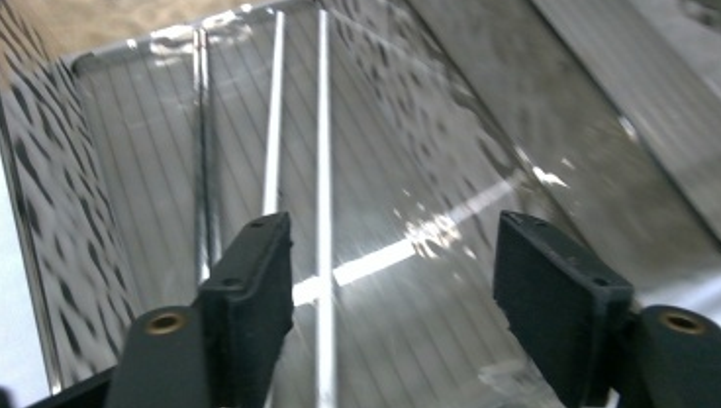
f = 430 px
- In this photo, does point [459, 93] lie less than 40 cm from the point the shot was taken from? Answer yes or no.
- Yes.
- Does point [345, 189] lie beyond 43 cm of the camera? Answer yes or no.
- No.
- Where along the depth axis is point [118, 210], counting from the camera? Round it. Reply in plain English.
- The distance between the lens and point [118, 210] is 20 cm.
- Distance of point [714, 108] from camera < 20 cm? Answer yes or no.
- No.
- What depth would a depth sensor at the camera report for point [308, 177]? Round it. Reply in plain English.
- The estimated depth of point [308, 177] from the camera is 22 cm.
